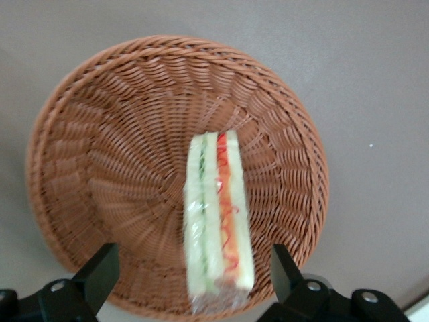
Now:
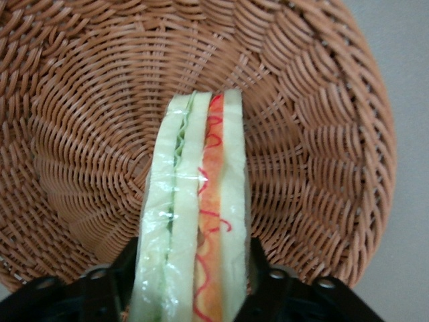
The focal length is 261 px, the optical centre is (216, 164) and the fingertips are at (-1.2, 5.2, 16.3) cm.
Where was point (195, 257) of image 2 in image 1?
[220, 227]
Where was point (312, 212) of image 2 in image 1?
[285, 206]
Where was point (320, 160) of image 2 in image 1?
[287, 171]
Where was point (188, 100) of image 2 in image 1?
[203, 138]
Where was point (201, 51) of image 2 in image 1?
[209, 107]
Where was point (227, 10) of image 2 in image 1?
[226, 86]
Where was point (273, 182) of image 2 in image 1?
[259, 187]
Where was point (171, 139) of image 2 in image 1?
[196, 163]
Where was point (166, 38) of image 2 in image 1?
[187, 100]
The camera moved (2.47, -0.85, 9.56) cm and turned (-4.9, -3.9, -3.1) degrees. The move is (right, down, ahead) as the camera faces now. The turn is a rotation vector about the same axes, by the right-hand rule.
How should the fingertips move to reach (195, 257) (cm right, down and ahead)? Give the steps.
Match in image 1: (220, 227)
Lens distortion: small
With the camera's turn undone = (220, 227) rotated by (4.9, 3.9, 3.1) degrees = (235, 205)
Disparity in y = 205 - 257 = -52 px
Pixels from centre = 205 - 164 = 41 px
Depth = (focal length × move down - pixels from centre × move ahead) / disparity = (261 × (-0.85) - 41 × 9.56) / (-52) = (-221.85 - 391.96) / (-52) = -613.81 / (-52) = 11.8 cm
Right of the camera = (x - centre x) × depth / focal length = (195 - 216) × 11.8 / 261 = -0.9 cm
Down from the camera = (y - centre y) × depth / focal length = (257 - 164) × 11.8 / 261 = 4.2 cm
From the fingertips = (right, down, depth) - fingertips = (-0.9, 4.2, 11.8) - (-1.2, 5.2, 16.3) = (0.3, -1.0, -4.5) cm
Between the fingers? maybe
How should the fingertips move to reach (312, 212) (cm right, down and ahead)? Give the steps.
Match in image 1: (285, 206)
Lens distortion: small
With the camera's turn undone = (285, 206) rotated by (4.9, 3.9, 3.1) degrees = (302, 188)
Disparity in y = 188 - 212 = -24 px
Pixels from centre = 188 - 164 = 24 px
Depth = (focal length × move down - pixels from centre × move ahead) / disparity = (261 × (-0.85) - 24 × 9.56) / (-24) = (-221.85 - 229.44) / (-24) = -451.29 / (-24) = 18.8 cm
Right of the camera = (x - centre x) × depth / focal length = (312 - 216) × 18.8 / 261 = 6.9 cm
Down from the camera = (y - centre y) × depth / focal length = (212 - 164) × 18.8 / 261 = 3.5 cm
From the fingertips = (right, down, depth) - fingertips = (6.9, 3.5, 18.8) - (-1.2, 5.2, 16.3) = (8.1, -1.7, 2.5) cm
Between the fingers? no
